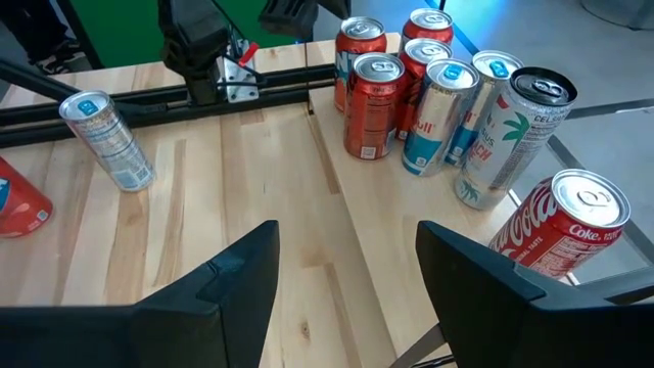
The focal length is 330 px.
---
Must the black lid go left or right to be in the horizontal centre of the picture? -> Left
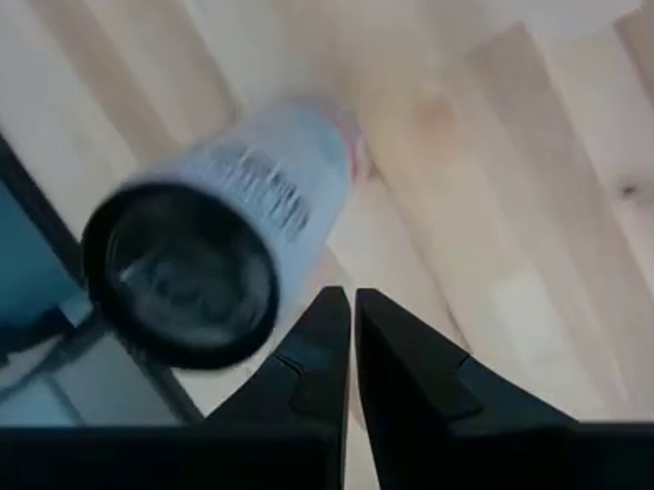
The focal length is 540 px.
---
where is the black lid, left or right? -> Left
